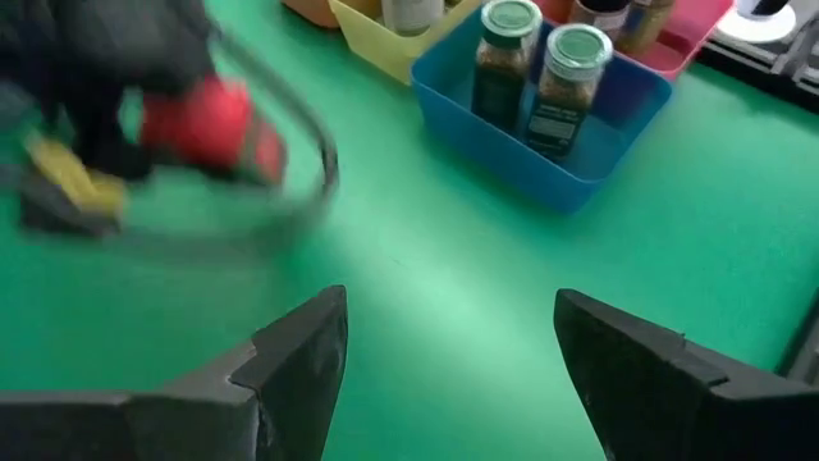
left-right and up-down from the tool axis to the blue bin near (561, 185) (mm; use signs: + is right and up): [99, -21]
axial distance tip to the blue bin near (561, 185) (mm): 212
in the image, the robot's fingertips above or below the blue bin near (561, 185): below
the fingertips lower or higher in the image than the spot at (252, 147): lower
